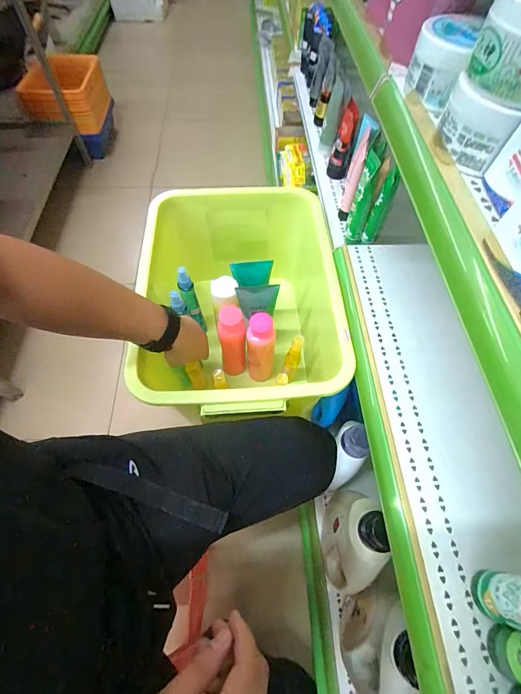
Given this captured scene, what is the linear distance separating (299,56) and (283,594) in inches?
63.34

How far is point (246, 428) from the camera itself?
1.617ft

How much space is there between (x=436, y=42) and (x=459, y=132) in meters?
0.12

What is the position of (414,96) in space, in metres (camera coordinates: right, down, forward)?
(0.171, -0.278, 0.369)

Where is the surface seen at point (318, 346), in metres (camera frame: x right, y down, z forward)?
(0.147, -0.001, 0.847)

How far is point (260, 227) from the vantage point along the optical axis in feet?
2.71

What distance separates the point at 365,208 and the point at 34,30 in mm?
1788

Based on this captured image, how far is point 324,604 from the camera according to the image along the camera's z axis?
715 millimetres

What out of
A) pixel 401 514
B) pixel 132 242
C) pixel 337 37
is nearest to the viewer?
pixel 401 514

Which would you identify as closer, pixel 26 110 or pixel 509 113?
pixel 509 113

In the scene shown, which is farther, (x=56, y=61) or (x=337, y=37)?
(x=56, y=61)

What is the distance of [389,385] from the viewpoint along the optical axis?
514 millimetres

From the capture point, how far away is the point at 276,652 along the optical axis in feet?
2.61

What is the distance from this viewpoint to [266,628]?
0.82 meters

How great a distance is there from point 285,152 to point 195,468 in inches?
55.08

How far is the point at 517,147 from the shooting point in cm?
26.7

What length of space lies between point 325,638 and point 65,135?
84.88 inches

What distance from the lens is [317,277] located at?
91.9 centimetres

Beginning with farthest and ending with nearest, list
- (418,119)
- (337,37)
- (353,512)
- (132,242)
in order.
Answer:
(132,242) > (337,37) > (353,512) > (418,119)

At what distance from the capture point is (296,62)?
1.11 m

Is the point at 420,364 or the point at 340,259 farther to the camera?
the point at 340,259

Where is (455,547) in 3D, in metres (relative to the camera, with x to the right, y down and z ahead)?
(0.242, 0.248, 0.411)

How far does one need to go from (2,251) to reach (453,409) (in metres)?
0.60
